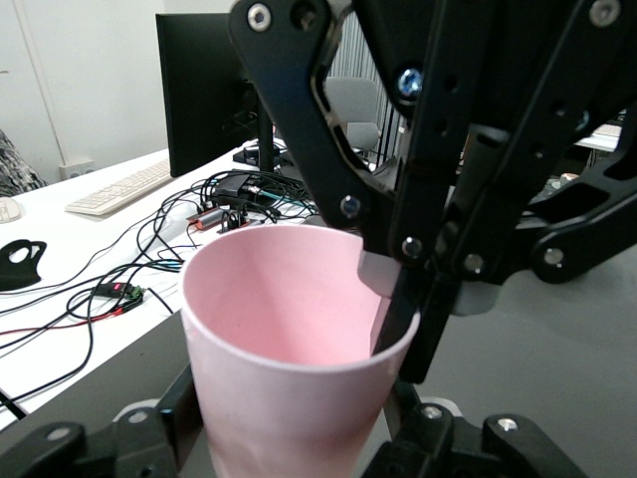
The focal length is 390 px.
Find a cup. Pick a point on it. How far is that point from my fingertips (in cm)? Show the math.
Where the fingertips would meet: at (297, 389), depth ≈ 16.4 cm
Cup: at (280, 309), depth ≈ 15.3 cm
Ahead = object depth − fingertip depth = 15.3 − 16.4 = -1.1 cm
Right of the fingertips ≈ -0.6 cm
Down from the fingertips ≈ -3.6 cm
Distance = √(ahead² + right² + down²) = √((-1.1)² + (-0.6)² + (-3.6)²) = 3.8 cm
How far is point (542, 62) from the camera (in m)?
0.085
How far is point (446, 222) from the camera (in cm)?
11.0
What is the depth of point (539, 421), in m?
0.561
